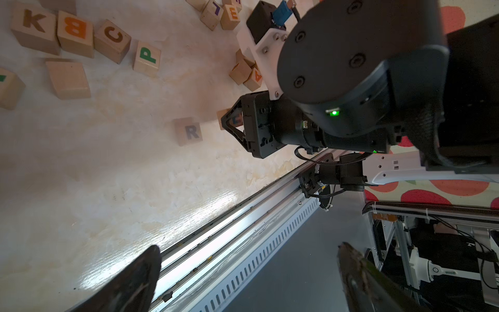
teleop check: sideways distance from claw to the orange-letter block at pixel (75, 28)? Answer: Should be 19.6 centimeters left.
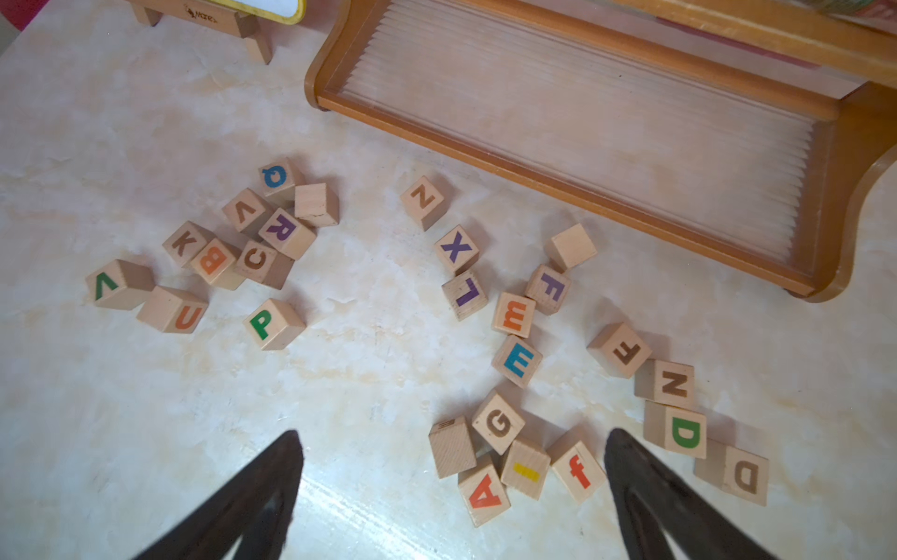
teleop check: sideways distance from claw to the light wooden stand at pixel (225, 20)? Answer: Should be 22.9 centimeters left.
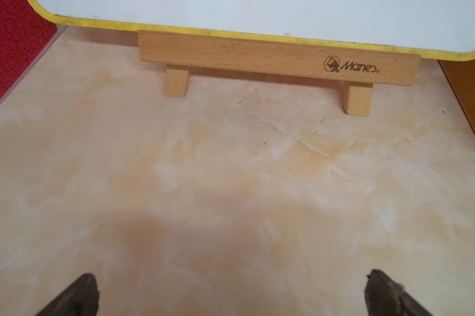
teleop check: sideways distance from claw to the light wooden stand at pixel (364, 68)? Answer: Should be 9.3 centimeters right.
